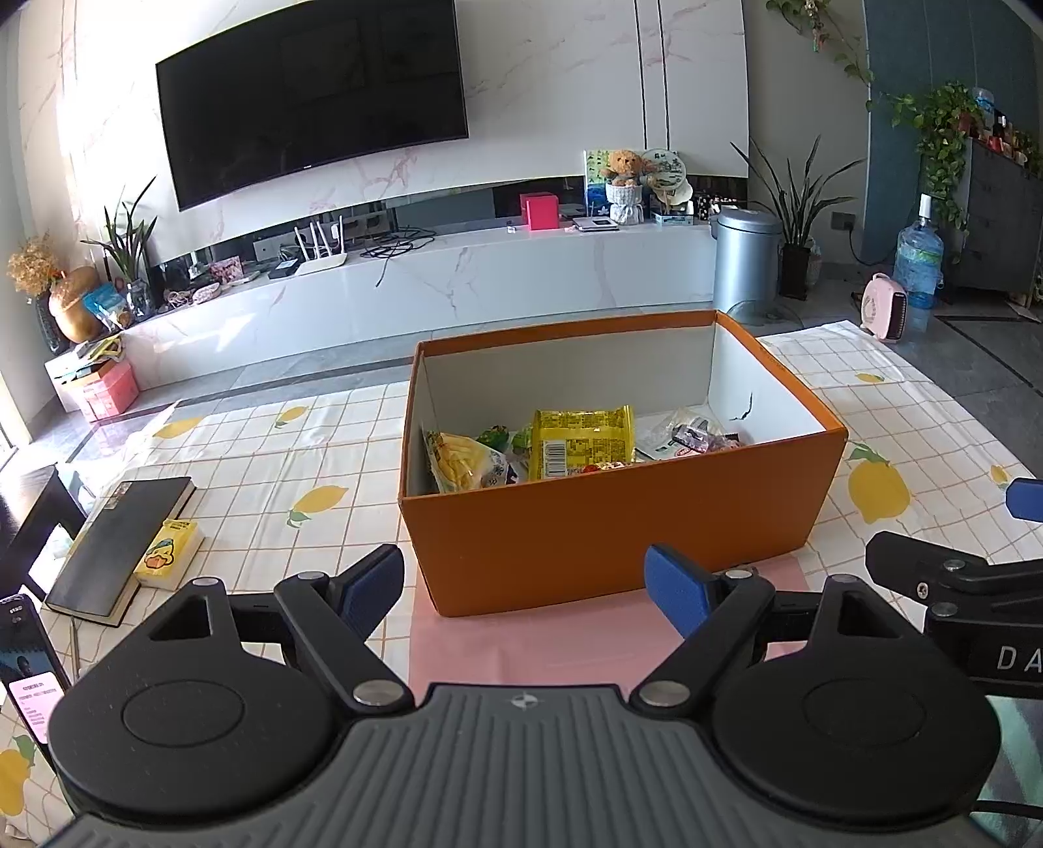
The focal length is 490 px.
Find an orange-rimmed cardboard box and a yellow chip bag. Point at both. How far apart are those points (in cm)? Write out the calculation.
Orange-rimmed cardboard box: pixel (541, 543), depth ≈ 29.0 cm
Yellow chip bag: pixel (570, 443), depth ≈ 39.8 cm
Difference in the image plane ≈ 6.5 cm
Depth difference = 39.8 - 29.0 = 10.8 cm
Total distance = √(difference in the image plane² + depth difference²) = √(6.5² + 10.8²) = 12.6 cm
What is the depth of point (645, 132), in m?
1.631
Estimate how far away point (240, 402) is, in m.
1.507
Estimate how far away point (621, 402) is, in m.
0.492
